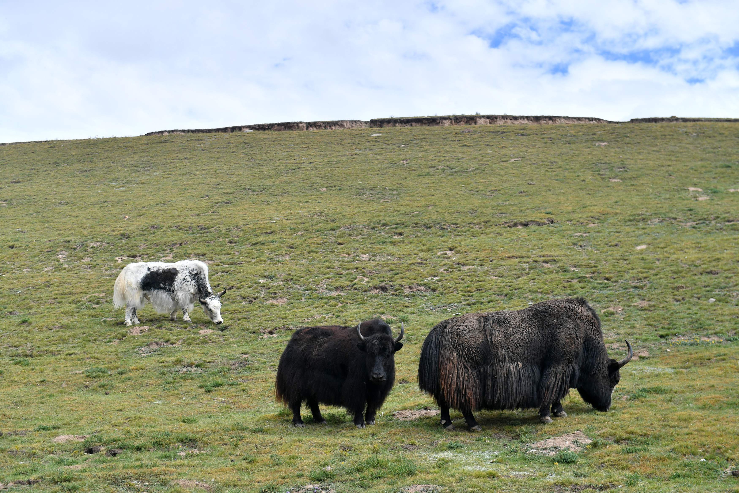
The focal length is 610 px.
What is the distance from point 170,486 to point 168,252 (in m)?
23.7

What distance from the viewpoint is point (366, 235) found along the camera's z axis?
32438 mm

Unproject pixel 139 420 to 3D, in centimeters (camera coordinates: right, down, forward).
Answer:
(-461, 350, 1227)

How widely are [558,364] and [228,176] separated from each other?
127ft

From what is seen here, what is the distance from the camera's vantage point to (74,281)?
89.7 ft

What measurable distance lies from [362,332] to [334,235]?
20.8 metres

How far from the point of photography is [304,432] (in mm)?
11383

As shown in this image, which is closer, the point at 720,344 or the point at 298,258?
the point at 720,344

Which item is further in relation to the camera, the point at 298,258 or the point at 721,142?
the point at 721,142

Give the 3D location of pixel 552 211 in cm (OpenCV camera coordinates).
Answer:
(1042, -201, 3484)

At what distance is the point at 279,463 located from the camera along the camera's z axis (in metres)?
9.28

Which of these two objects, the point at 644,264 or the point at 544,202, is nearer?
the point at 644,264

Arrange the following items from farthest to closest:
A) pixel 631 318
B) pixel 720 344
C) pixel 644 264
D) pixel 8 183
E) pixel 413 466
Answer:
pixel 8 183, pixel 644 264, pixel 631 318, pixel 720 344, pixel 413 466

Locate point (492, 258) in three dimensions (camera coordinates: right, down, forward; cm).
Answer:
(558, 57, 2783)

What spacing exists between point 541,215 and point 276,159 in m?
24.9

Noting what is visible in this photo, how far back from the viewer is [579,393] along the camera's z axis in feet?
39.7

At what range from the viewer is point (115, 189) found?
147 ft

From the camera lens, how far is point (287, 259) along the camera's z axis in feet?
96.5

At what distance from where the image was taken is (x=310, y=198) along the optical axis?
40062mm

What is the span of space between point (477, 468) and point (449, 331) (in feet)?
10.2

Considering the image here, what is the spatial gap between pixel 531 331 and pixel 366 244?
19910mm

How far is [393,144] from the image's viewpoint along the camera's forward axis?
176 feet

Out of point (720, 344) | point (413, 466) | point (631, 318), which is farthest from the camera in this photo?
point (631, 318)
